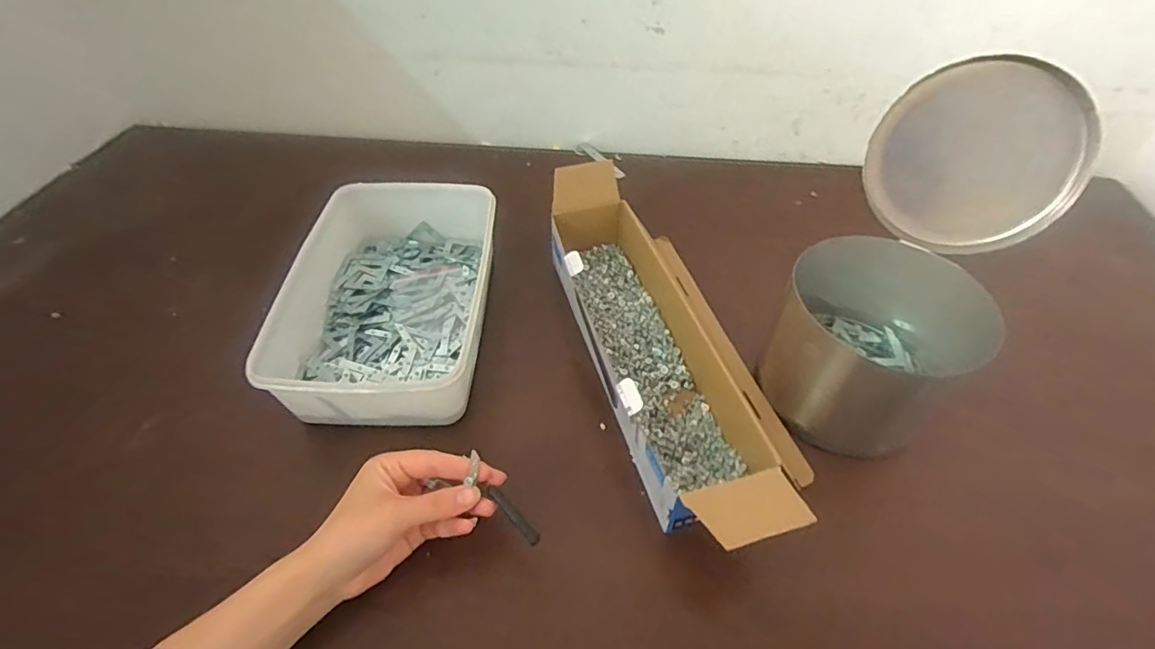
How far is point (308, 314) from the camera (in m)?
0.498
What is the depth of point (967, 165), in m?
0.425
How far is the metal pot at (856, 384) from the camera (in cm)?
48.2
